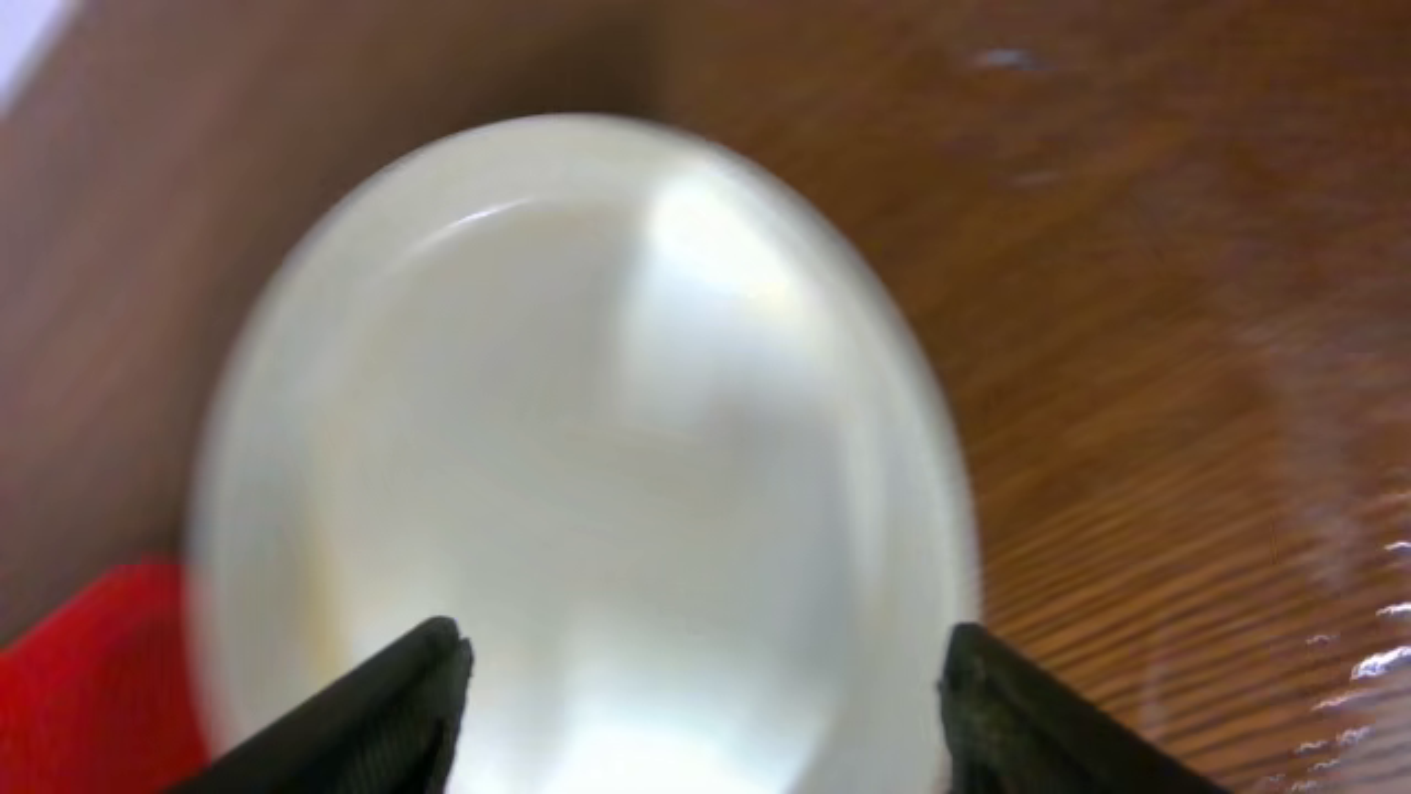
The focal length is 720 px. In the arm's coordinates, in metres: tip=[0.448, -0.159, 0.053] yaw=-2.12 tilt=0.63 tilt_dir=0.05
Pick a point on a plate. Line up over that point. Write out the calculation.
Plate: at (580, 437)
Spot straight below the gripper: (808, 581)
Offset right in the picture ~ -0.057 m
Offset up in the picture ~ 0.031 m
Picture right, in the arm's axes = (cos(yaw), sin(yaw)) = (cos(-2.12), sin(-2.12)) = (-0.522, -0.853)
Picture up, in the arm's axes = (-sin(yaw), cos(yaw)) = (0.853, -0.522)
Move = offset right * picture right + offset up * picture up = -0.057 * (-0.522, -0.853) + 0.031 * (0.853, -0.522) = (0.056, 0.032) m
New position = tip + move = (0.448, -0.159) + (0.056, 0.032) = (0.504, -0.127) m
Length of the move = sqrt(0.056**2 + 0.032**2) = 0.064 m
Lined up already (within 0.02 m)? 0.064 >= 0.02, so no
